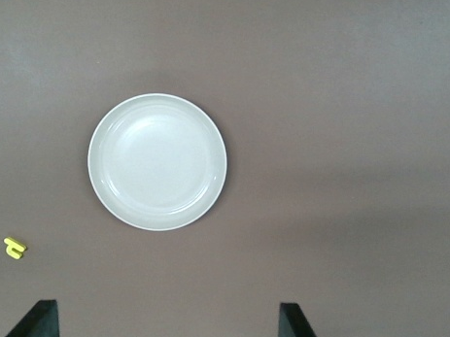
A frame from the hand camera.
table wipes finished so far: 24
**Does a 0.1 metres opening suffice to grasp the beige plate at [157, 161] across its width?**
No

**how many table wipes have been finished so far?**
24 table wipes have been finished so far.

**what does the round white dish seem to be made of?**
it looks like glossy ceramic or maybe hard plastic.

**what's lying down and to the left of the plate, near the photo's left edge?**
a small yellow letter-like piece

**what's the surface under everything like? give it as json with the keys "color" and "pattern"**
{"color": "greyish brown", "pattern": "plain"}

